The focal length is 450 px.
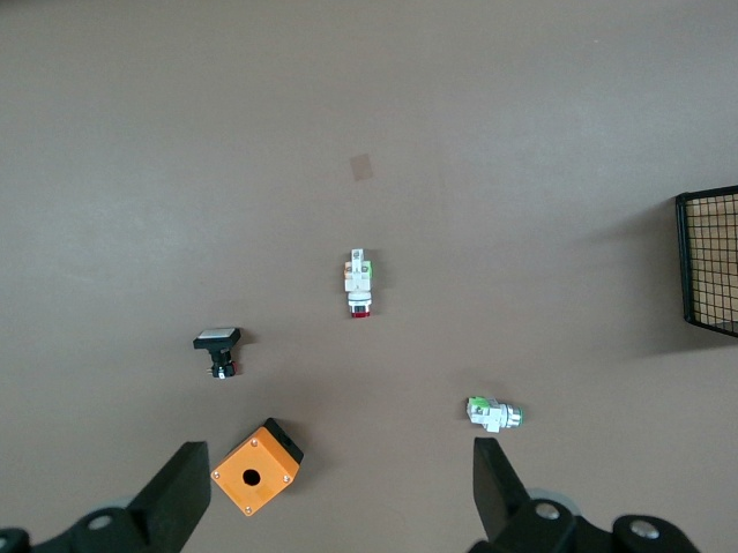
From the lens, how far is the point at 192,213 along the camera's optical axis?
56.9cm

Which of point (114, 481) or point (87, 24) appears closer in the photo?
point (87, 24)

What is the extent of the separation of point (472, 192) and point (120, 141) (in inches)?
17.61

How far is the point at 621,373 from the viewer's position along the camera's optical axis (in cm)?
54.8

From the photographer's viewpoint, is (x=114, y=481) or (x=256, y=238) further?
(x=114, y=481)

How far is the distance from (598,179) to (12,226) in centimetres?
74.8

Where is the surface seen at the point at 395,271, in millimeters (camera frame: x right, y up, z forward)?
(33, 6, 558)

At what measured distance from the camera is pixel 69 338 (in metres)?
0.60

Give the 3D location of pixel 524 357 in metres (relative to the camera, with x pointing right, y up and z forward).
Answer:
(0.195, -0.101, 0.555)

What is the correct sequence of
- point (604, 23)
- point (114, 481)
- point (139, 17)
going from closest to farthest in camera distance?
point (604, 23), point (139, 17), point (114, 481)

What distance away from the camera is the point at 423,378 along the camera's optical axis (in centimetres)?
56.7

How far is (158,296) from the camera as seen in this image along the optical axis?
0.58 meters

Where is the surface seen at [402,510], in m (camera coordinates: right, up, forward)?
(0.044, -0.309, 0.584)

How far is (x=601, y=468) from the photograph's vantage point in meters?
0.56

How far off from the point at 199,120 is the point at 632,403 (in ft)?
2.12

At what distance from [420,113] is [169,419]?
1.684 feet

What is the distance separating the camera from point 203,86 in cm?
55.4

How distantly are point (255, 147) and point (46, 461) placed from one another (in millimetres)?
520

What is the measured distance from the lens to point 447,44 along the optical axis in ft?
1.74

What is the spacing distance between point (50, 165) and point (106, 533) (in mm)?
628

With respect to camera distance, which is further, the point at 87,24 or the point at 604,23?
the point at 87,24

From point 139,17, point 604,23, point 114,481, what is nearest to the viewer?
point 604,23

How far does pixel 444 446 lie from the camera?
1.878ft
